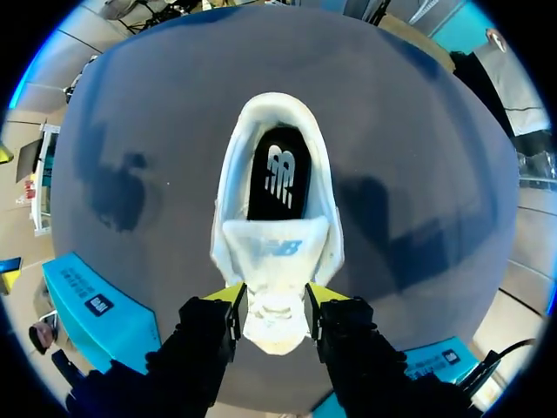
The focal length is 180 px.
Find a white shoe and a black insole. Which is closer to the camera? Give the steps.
White shoe: pixel (277, 230), depth ≈ 11.1 cm
Black insole: pixel (281, 171), depth ≈ 17.4 cm
Depths: 11.1 < 17.4
Closer: white shoe
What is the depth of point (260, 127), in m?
0.13
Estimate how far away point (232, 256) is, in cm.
11.8
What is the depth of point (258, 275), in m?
0.12
